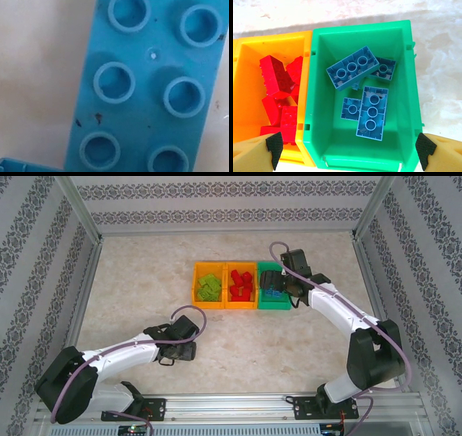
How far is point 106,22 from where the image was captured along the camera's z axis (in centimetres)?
8.1

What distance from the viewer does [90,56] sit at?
0.081 meters

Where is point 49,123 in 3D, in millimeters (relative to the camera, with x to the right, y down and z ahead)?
(-19, 11, 100)

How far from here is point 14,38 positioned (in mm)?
99

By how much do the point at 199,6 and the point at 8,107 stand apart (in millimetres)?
59

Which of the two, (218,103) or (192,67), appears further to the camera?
(218,103)

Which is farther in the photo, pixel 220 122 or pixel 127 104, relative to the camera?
pixel 220 122

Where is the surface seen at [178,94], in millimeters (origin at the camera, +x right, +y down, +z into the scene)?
(15, 2, 82)

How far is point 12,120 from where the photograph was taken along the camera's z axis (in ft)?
0.328

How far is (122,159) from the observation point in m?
0.082

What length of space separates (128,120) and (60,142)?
28 millimetres

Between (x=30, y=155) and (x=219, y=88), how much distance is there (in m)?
0.059

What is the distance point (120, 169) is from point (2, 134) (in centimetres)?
4.0

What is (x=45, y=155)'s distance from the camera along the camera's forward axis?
0.101 m

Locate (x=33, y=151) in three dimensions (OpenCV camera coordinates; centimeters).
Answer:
(-2.4, 1.9, 10.1)

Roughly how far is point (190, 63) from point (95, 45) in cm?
2.3

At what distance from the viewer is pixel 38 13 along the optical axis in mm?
99

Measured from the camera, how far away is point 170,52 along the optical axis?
0.082m

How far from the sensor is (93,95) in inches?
3.21

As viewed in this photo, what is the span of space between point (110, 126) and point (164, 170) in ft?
0.056

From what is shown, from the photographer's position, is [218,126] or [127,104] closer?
[127,104]
